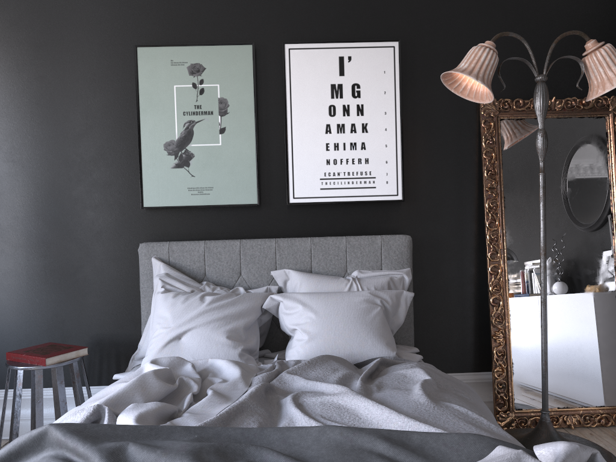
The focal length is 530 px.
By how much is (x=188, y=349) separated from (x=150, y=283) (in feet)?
2.57

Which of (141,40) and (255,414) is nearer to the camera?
(255,414)

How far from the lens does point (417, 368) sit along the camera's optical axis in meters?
2.45

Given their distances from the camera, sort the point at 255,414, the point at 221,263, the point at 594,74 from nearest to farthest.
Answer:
the point at 255,414, the point at 594,74, the point at 221,263

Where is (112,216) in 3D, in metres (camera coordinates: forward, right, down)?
(3.59, -1.31, -0.17)

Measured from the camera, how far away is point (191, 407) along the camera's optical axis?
2.03 meters

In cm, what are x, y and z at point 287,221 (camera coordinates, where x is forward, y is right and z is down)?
(362, -14, -14)

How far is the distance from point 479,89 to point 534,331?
1.63m

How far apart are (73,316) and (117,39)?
6.18 ft

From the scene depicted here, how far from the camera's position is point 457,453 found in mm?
1570

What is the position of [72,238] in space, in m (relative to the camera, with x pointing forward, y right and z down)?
(3.59, -1.59, -0.02)

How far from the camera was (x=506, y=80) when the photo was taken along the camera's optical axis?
11.9ft

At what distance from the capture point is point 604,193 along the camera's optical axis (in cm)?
358

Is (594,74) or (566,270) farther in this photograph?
(566,270)

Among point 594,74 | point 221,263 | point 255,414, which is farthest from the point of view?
point 221,263

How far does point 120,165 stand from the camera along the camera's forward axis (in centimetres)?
358

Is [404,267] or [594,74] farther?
[404,267]

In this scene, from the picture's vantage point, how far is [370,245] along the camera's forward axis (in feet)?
11.4

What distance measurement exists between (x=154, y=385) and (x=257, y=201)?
5.61ft

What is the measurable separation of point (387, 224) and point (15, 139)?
2555 millimetres

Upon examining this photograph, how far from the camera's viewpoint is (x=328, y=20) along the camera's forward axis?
358cm

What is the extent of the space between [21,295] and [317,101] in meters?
2.38

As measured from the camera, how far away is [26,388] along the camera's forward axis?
3.62 metres
